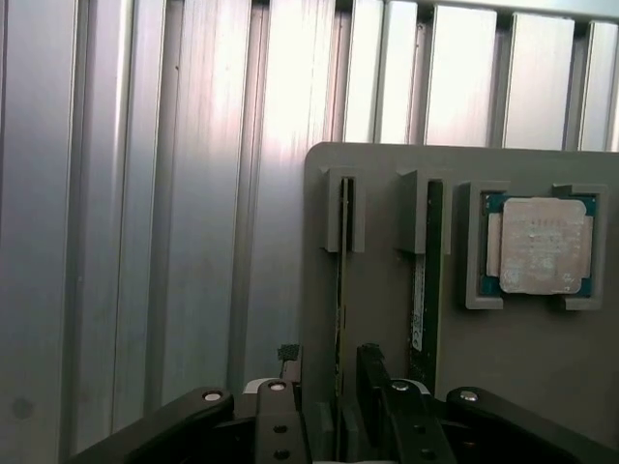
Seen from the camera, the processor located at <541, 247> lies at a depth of 169 millimeters.
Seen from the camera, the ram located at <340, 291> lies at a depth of 164 millimeters.
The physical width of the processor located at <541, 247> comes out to 48 millimeters.
